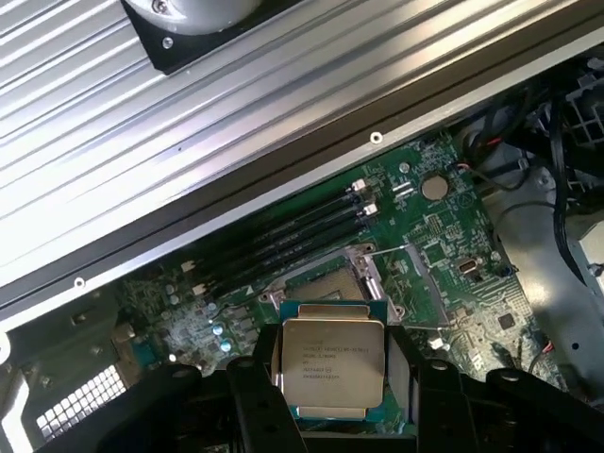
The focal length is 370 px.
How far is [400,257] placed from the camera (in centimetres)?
29.5

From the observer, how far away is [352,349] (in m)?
0.134

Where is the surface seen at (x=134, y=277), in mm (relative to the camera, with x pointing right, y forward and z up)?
(-140, 311, -40)

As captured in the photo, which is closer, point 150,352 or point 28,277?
point 28,277

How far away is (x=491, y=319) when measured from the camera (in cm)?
29.3

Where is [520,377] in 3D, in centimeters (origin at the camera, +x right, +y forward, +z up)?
(5.7, 9.6, -3.8)

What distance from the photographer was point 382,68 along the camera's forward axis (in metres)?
0.314

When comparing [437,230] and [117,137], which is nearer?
[437,230]

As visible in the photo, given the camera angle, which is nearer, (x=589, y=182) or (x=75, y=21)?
(x=589, y=182)

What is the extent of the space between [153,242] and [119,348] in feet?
0.594

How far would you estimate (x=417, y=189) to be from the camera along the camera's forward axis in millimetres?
292

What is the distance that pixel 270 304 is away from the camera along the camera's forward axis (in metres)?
0.303

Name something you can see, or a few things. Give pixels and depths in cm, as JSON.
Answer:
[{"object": "cpu", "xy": [330, 363], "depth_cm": 13.4}]

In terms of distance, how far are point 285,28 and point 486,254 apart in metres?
0.251

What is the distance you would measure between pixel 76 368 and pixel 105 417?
181 millimetres

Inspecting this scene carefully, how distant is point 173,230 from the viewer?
0.151m

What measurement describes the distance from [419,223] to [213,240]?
0.166 metres

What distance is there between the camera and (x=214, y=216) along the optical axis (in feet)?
0.492
